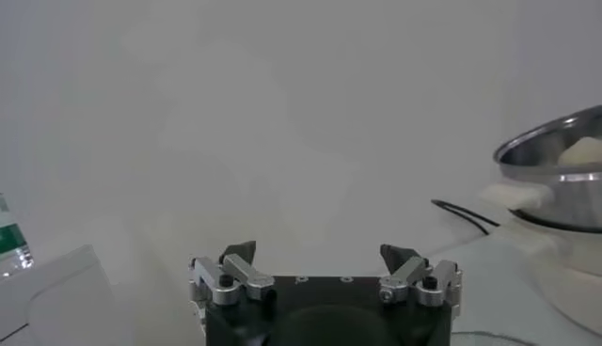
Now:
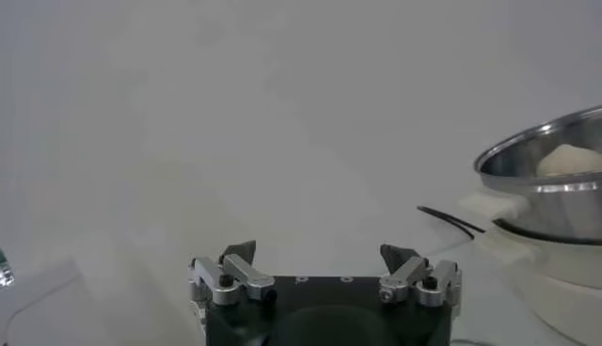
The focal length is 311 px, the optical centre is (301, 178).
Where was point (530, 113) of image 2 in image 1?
[548, 107]
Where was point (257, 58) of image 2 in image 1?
[274, 49]
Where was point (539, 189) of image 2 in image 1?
[562, 178]
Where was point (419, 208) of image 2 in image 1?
[433, 201]
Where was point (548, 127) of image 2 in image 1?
[572, 120]
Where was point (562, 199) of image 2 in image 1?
[587, 188]
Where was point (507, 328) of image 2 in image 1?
[524, 321]
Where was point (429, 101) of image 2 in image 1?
[446, 94]
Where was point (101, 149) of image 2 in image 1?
[118, 136]
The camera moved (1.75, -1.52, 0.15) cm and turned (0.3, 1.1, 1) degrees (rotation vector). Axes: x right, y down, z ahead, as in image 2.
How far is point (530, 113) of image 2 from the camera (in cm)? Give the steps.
Same point in image 1: (548, 107)
Lens distortion: small
With the camera's turn undone = (548, 107) rotated by (-0.3, -1.1, -1) degrees = (537, 106)
Parallax in x = 537 - 530 = 7 px, too small to triangulate
Depth ≈ 62.5 cm
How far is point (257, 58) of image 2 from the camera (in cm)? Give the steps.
Same point in image 1: (274, 49)
Lens distortion: small
With the camera's turn undone = (274, 49) rotated by (-0.3, -1.1, -1) degrees = (266, 51)
Parallax in x = 266 - 257 = 9 px, too small to triangulate
Depth ≈ 60.2 cm
